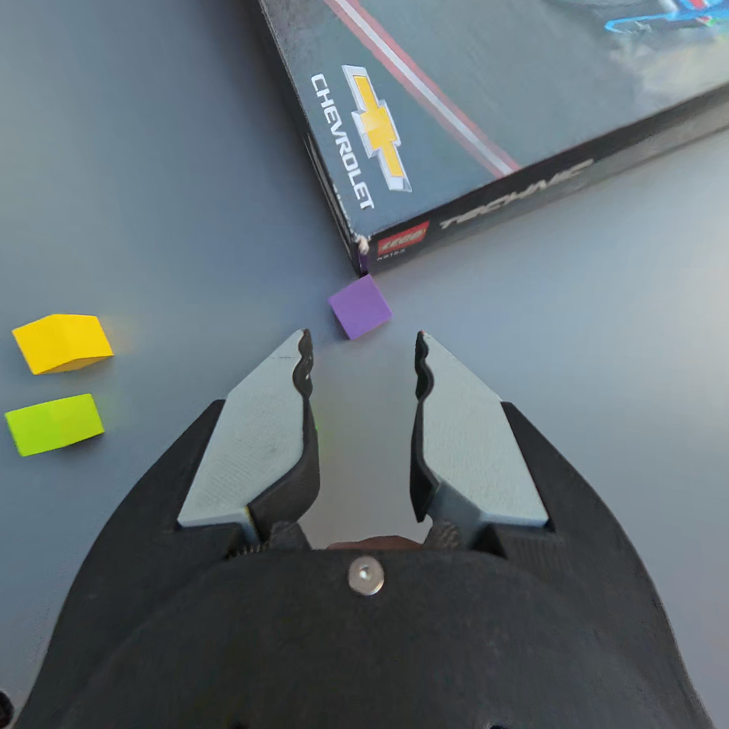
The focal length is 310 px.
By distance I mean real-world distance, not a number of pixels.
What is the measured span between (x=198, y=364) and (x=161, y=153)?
4.78 inches

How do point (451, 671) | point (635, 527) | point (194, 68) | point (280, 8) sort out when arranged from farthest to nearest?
1. point (635, 527)
2. point (194, 68)
3. point (280, 8)
4. point (451, 671)

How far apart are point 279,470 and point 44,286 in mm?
216

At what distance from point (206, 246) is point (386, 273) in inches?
4.19

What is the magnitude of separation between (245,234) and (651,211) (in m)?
0.230

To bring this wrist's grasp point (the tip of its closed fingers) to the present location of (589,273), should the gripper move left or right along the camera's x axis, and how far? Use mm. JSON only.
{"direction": "right", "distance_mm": 130}

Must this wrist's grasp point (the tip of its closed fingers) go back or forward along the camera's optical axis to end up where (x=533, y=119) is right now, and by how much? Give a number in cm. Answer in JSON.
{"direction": "back", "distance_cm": 5.1}

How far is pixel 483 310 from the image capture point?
0.589 ft

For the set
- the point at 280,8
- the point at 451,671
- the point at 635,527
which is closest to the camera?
the point at 451,671

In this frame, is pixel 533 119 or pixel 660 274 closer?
pixel 533 119

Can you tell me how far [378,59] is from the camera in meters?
0.102

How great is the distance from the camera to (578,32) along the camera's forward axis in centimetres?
10.0

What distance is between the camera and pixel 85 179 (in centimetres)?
17.6

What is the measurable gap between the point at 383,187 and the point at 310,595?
0.113 meters

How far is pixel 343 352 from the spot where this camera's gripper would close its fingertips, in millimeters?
34

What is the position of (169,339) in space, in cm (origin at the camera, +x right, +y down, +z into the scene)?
(-11.7, -1.5, 18.4)

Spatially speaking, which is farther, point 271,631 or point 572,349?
point 572,349

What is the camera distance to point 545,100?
0.101 m

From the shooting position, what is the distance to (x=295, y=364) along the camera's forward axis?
10.9 centimetres

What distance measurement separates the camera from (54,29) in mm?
168

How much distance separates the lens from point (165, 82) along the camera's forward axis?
170mm

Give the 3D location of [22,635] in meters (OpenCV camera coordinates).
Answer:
(-0.231, 0.183, 0.206)

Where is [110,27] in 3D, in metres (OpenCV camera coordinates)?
(-0.139, -0.184, 0.167)

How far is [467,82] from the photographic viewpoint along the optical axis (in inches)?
4.02

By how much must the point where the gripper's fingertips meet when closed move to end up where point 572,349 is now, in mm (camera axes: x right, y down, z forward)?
(123, 5, 28)

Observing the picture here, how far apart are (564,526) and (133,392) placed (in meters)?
0.222

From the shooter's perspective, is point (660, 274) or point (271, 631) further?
point (660, 274)
